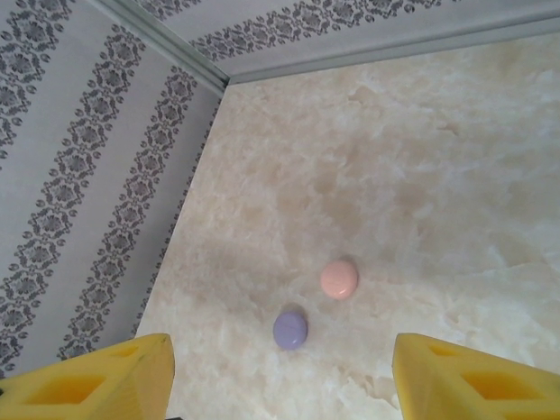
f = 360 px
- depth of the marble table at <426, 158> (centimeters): 43.2
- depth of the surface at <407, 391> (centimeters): 8.4
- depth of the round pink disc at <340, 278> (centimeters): 43.6
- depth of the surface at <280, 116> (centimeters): 63.8
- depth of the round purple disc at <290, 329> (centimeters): 45.8
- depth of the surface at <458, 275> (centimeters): 36.8
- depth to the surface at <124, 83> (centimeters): 70.7
